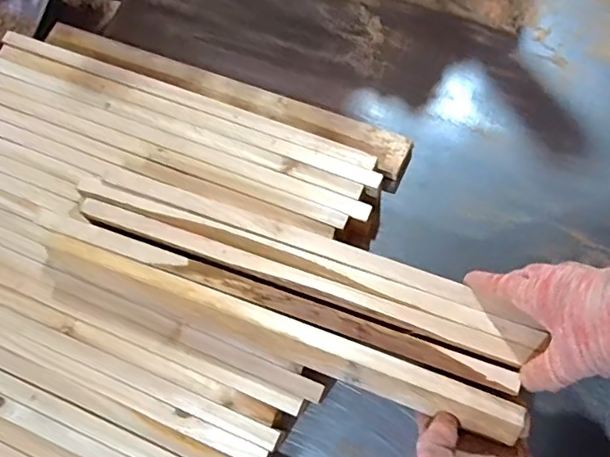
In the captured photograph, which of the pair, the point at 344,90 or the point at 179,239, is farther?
the point at 344,90

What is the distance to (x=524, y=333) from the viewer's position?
1.527 ft

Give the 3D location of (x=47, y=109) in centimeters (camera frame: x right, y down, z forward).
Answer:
(-30.2, -14.0, 64.9)

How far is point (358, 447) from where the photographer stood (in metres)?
0.54

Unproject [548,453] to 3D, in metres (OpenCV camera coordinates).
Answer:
(0.241, 0.222, 0.524)

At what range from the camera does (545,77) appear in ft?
2.11

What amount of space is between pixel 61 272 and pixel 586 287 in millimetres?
503

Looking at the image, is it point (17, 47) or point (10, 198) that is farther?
point (17, 47)

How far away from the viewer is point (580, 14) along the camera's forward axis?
66.5 centimetres

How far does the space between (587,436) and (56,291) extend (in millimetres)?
557

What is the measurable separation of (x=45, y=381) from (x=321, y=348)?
28.3cm

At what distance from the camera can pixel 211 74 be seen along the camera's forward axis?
0.68 m

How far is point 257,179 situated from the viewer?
59.1cm

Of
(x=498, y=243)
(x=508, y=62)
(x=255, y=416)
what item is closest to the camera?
(x=255, y=416)

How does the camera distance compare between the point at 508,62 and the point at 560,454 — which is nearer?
the point at 560,454

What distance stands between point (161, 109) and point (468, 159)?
1.183ft

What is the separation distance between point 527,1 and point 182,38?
1.460 feet

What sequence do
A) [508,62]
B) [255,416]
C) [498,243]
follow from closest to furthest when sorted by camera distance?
[255,416] → [498,243] → [508,62]

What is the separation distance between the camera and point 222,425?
51.7 centimetres

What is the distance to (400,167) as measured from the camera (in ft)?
2.00

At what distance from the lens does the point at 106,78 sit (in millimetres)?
656

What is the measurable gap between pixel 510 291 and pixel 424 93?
311 mm

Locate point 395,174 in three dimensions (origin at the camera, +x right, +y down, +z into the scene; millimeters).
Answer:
(103, -62, 611)
